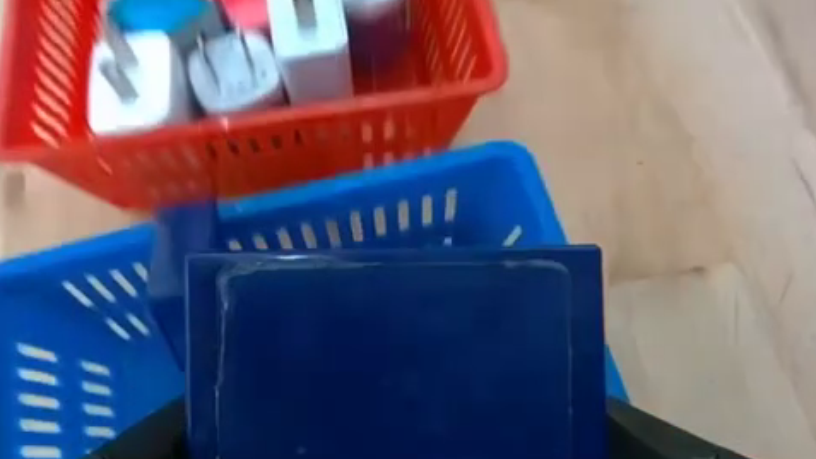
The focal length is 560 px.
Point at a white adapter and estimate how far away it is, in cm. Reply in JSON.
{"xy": [319, 76], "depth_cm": 17.6}
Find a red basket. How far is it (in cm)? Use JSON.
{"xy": [238, 156], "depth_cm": 17.1}
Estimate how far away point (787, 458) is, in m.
0.17
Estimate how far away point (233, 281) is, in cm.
7.4
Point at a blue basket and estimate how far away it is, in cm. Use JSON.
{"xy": [74, 372], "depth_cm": 16.4}
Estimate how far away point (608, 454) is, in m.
0.08
